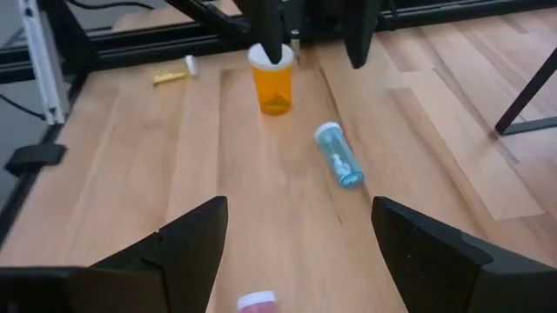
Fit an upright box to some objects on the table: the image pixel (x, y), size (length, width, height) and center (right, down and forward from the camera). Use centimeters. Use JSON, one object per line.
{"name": "blue transparent vial", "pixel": [329, 136], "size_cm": [6.2, 2.4, 2.4], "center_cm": [5.7, 0.0, 26.9]}

